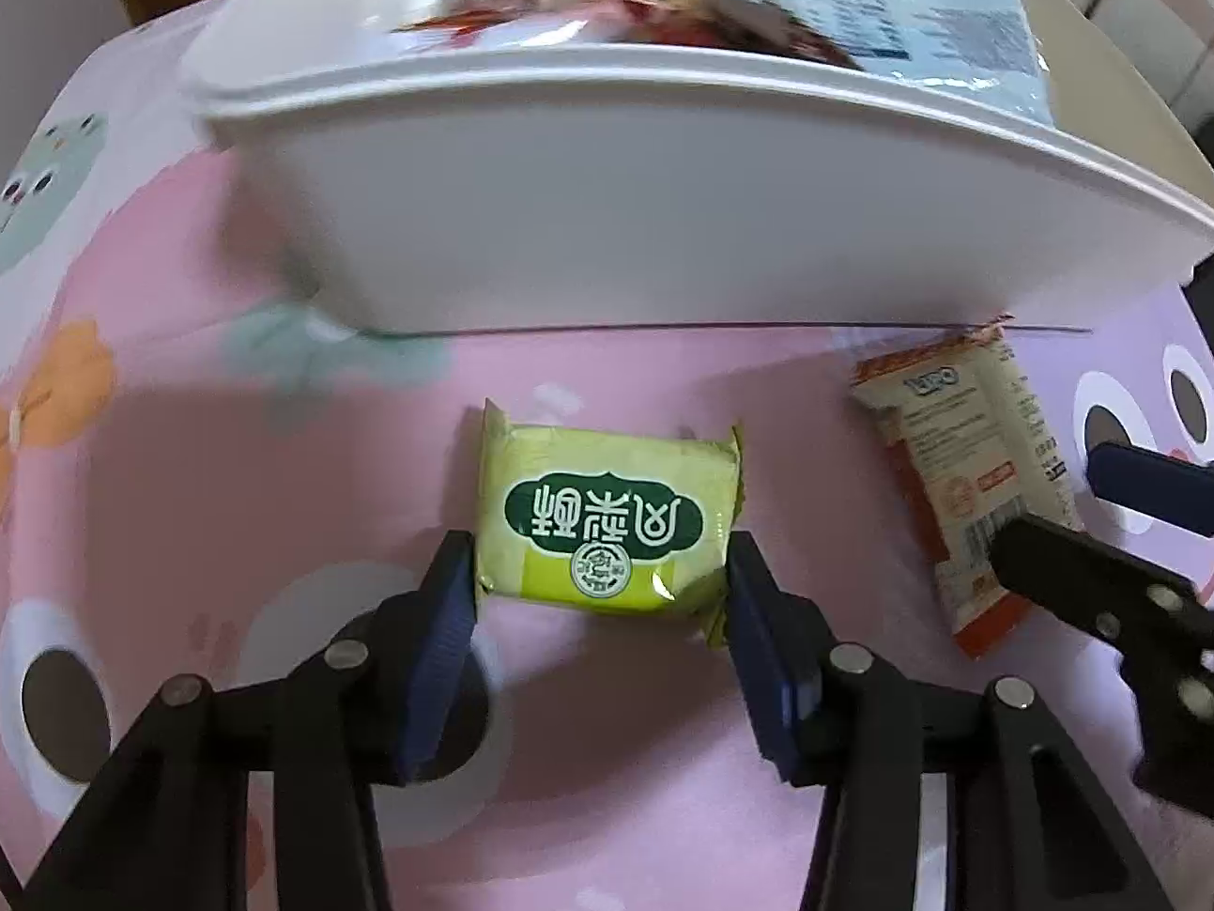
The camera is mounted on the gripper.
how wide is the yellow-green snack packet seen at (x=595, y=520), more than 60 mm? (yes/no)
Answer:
no
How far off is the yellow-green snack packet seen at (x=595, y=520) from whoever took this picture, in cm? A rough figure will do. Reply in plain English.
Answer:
The distance between the lens and the yellow-green snack packet seen at (x=595, y=520) is 11 cm.
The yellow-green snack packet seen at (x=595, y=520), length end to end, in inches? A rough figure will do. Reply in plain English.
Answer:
The overall length of the yellow-green snack packet seen at (x=595, y=520) works out to 2 in.
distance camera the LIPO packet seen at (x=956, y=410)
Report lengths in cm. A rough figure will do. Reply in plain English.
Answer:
The LIPO packet seen at (x=956, y=410) is at a depth of 13 cm.
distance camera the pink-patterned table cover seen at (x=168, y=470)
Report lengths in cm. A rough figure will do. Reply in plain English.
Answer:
The distance from the camera to the pink-patterned table cover seen at (x=168, y=470) is 13 cm.
